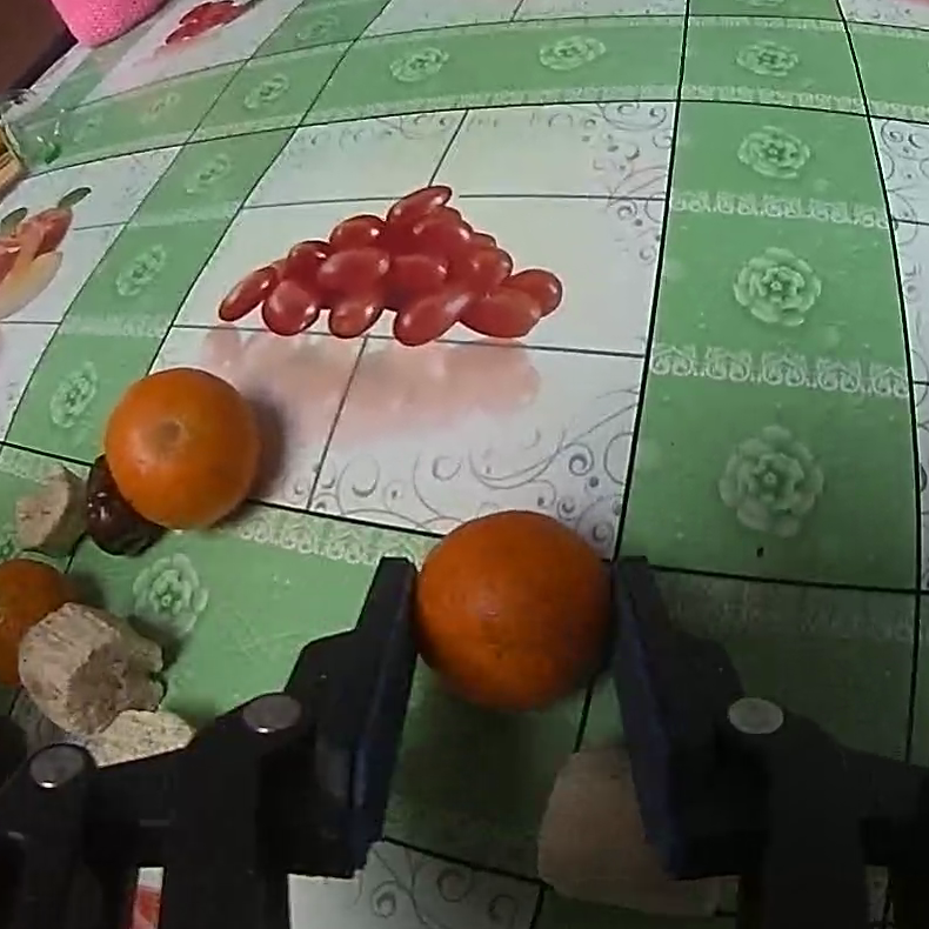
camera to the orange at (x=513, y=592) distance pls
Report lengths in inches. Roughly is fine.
Around 4 inches.
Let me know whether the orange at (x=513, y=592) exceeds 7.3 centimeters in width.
no
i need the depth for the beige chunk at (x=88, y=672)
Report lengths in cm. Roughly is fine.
12 centimeters.
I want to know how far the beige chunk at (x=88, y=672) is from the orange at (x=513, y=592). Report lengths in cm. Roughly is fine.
Close to 9 centimeters.
